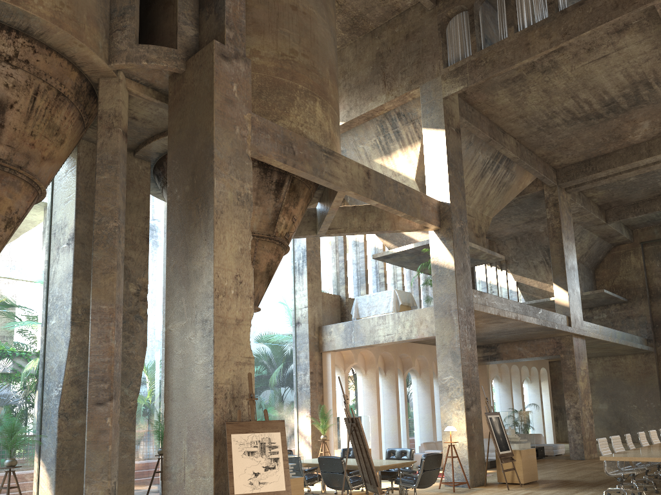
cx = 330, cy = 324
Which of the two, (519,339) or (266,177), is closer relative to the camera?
(266,177)

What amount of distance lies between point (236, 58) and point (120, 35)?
1620mm

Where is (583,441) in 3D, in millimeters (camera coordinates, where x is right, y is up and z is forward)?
(7726, -3576, 17299)

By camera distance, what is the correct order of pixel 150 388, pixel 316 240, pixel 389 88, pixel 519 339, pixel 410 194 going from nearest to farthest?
pixel 410 194
pixel 389 88
pixel 316 240
pixel 519 339
pixel 150 388

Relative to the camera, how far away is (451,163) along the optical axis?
42.8 ft

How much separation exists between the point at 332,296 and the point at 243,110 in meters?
9.21

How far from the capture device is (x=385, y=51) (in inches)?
572

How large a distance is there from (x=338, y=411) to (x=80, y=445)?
44.3m

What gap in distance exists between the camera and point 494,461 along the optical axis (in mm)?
15886

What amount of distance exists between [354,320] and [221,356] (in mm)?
9064

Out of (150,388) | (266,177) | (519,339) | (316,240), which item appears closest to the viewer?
(266,177)

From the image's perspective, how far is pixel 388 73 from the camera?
14387 millimetres

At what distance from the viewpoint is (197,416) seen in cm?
684

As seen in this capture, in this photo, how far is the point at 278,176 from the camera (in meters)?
10.3

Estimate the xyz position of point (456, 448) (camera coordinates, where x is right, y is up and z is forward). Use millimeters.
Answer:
(2671, -2646, 12069)

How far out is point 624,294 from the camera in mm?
25415

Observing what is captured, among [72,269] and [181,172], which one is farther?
[72,269]

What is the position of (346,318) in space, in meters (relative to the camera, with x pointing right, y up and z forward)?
(0.46, 0.18, 16.51)

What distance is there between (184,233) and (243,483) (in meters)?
3.33

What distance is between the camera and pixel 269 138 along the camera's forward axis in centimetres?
917

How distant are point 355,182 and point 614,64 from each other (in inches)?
287

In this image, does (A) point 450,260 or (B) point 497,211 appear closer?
(A) point 450,260

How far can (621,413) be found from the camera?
82.0 ft
